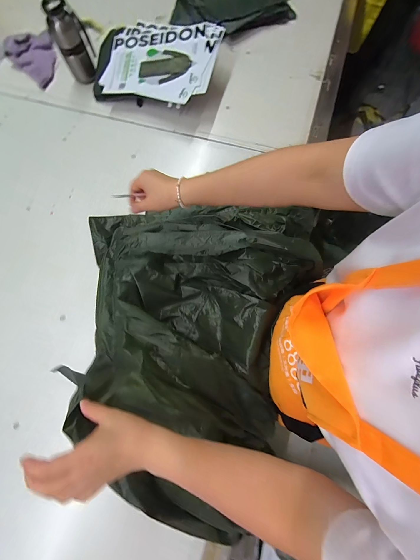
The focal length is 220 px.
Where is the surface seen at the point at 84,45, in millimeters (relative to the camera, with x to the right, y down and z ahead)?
(-362, -667, 659)

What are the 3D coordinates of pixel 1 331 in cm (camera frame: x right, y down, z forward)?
(-52.0, 13.1, 52.8)

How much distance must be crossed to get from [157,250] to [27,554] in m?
0.679

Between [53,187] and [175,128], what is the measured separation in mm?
385

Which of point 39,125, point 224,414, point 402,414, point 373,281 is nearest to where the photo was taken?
point 402,414

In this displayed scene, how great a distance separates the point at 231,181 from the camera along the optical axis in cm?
33.9

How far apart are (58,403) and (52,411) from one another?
0.063 ft

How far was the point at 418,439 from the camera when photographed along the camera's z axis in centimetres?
14.8

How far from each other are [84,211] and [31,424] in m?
0.537

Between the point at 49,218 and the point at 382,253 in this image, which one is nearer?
the point at 382,253

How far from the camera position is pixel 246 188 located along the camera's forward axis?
0.338 metres

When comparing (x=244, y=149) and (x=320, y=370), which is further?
(x=244, y=149)

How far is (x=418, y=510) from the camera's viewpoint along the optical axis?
13.9 cm

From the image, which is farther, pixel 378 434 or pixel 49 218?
pixel 49 218

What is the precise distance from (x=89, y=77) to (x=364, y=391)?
3.313 feet

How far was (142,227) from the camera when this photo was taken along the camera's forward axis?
57.9 centimetres

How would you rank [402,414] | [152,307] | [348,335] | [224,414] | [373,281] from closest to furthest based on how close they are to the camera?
[402,414] → [373,281] → [348,335] → [224,414] → [152,307]

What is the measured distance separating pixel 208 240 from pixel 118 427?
0.391 metres

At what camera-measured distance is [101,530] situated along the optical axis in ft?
1.493

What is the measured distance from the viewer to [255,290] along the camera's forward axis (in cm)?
46.7

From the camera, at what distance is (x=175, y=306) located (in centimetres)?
52.2

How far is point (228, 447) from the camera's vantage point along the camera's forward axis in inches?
11.58

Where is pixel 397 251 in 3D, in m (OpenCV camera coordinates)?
(0.168, -0.024, 0.208)
